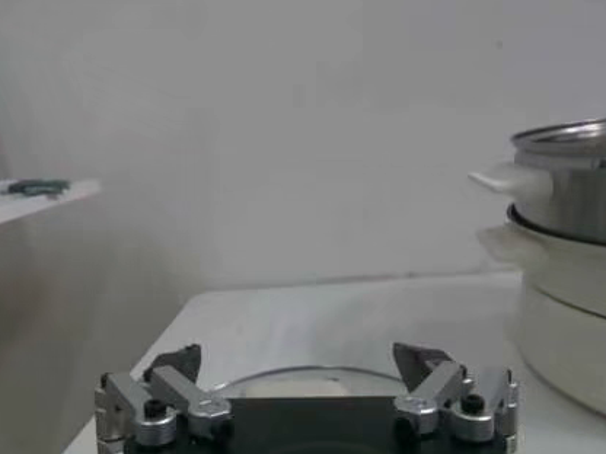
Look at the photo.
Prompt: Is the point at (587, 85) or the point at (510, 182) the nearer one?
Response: point at (510, 182)

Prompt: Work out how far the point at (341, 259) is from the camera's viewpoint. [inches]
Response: 30.0

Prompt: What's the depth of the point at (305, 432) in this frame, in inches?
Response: 6.2

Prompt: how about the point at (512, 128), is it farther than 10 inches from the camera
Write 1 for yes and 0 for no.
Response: 1

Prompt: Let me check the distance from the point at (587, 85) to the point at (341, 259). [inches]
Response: 16.5

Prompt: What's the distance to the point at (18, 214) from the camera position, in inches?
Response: 19.4

